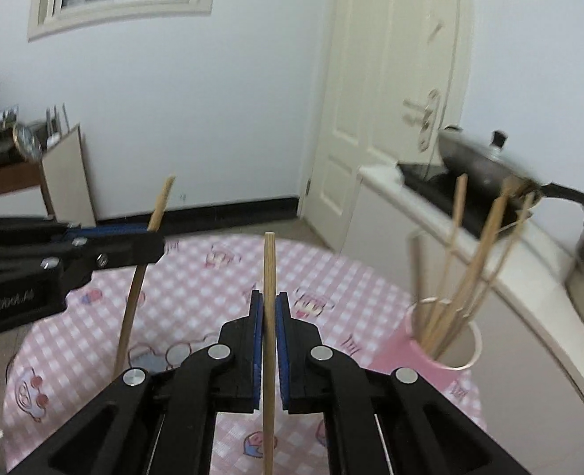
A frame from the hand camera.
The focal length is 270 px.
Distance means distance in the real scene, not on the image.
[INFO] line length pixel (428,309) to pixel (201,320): 24 cm
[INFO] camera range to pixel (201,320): 30 cm
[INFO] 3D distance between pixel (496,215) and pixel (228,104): 147 cm
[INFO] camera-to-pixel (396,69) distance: 95 cm
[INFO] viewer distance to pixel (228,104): 137 cm
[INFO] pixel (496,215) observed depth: 20 cm
